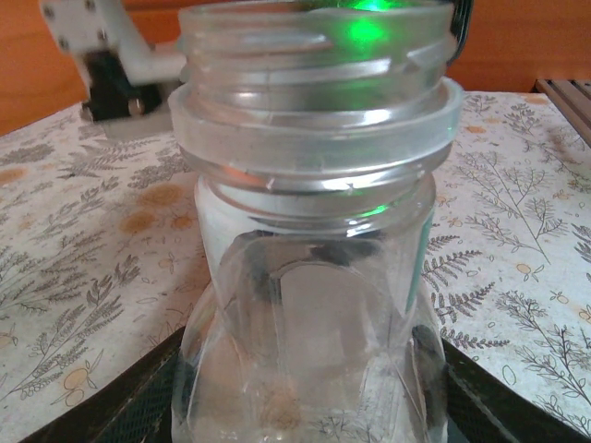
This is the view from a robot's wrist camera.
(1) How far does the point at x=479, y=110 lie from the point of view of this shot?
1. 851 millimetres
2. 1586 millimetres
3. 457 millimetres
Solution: 3. 457 millimetres
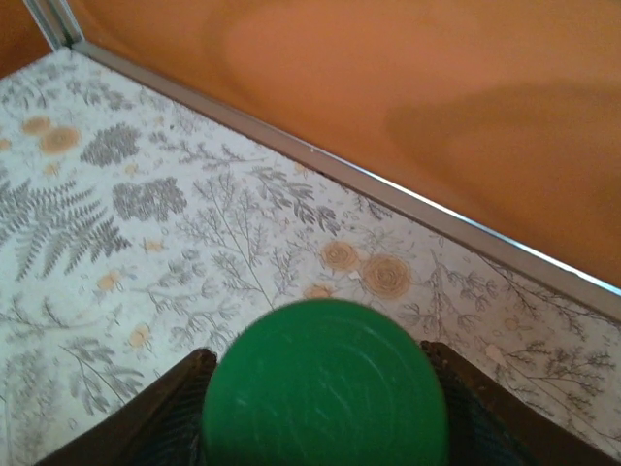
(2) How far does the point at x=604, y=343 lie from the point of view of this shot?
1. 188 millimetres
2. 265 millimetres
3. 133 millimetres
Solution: 2. 265 millimetres
